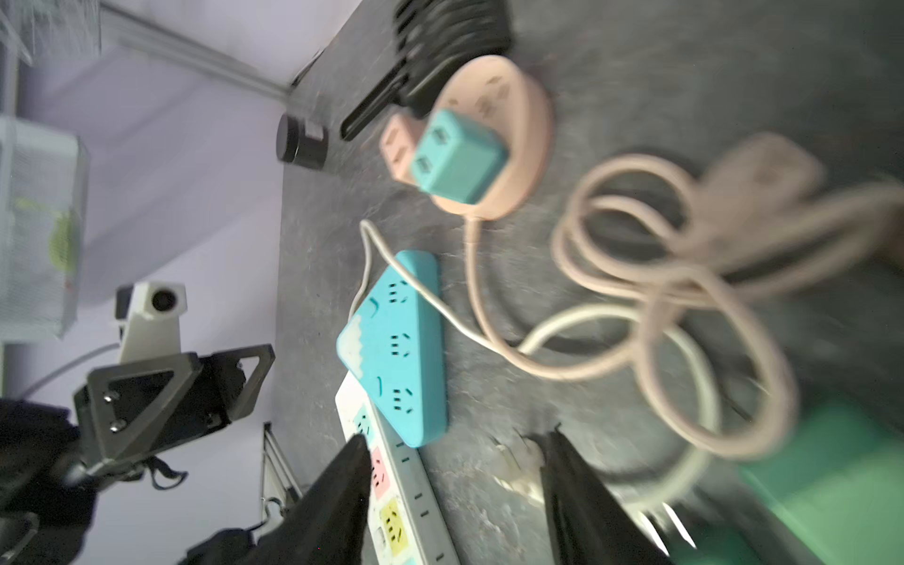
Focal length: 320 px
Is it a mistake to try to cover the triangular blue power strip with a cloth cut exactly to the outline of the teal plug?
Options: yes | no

yes

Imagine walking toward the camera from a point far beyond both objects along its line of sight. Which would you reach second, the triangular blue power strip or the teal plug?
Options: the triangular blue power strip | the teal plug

the teal plug

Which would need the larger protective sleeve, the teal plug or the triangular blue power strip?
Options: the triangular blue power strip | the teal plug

the triangular blue power strip

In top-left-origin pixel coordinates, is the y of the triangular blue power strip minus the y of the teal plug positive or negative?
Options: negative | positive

positive

